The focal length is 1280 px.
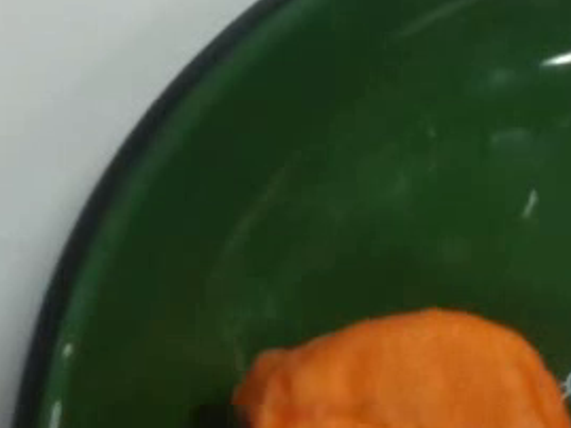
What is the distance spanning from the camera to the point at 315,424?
181mm

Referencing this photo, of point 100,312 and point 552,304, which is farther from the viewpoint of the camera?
point 552,304

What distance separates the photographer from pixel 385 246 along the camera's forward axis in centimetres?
23.7

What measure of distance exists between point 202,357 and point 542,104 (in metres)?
0.08

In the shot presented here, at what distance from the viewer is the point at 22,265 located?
24.1 cm

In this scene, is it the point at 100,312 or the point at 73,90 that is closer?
the point at 100,312

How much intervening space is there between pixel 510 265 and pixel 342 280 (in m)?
0.03

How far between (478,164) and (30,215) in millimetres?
85

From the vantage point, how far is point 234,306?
0.755 ft

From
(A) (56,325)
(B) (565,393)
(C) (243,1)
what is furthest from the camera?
(C) (243,1)

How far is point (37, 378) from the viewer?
0.679ft

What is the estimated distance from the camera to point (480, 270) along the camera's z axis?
23.8 cm

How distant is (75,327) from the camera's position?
210 millimetres

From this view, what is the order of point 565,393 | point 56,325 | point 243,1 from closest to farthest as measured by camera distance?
point 56,325
point 565,393
point 243,1

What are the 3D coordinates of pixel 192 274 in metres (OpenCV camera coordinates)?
(-0.017, 0.011, 0.227)

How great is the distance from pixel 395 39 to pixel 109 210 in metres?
0.06

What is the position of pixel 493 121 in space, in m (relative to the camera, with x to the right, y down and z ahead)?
(0.038, -0.017, 0.242)

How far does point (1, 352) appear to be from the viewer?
0.24 metres

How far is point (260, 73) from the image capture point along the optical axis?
225 millimetres

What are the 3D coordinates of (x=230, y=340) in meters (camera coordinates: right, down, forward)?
(-0.010, 0.023, 0.229)

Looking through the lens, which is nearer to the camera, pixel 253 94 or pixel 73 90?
pixel 253 94
